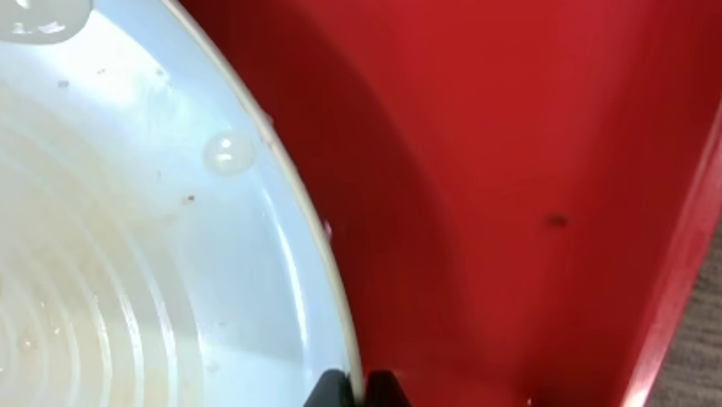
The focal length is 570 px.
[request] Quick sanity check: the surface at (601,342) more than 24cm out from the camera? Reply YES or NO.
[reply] NO
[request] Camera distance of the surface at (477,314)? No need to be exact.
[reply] About 10cm
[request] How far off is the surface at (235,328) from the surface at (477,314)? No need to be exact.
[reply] About 4cm
